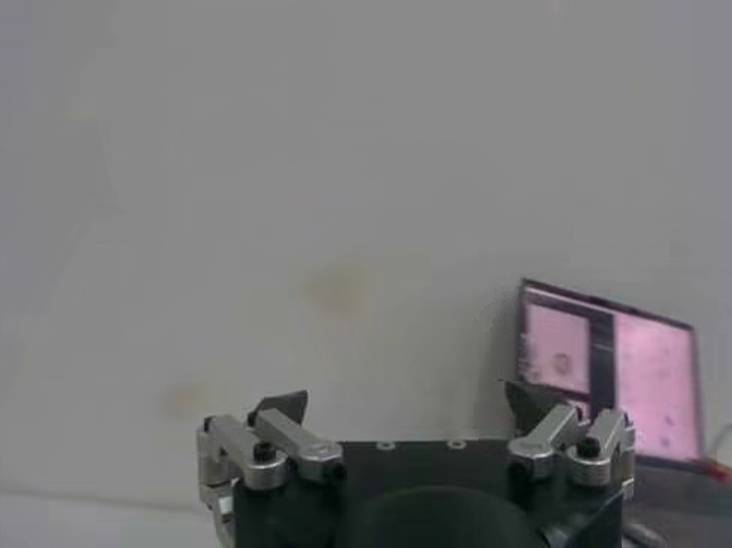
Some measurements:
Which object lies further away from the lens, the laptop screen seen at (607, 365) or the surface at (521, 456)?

The more distant is the laptop screen seen at (607, 365).

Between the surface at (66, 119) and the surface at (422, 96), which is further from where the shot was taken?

The surface at (422, 96), I'd say.

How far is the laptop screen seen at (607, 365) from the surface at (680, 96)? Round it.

Just about 50cm.

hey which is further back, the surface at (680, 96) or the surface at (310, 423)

The more distant is the surface at (680, 96).

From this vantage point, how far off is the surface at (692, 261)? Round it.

I'd say 84cm.

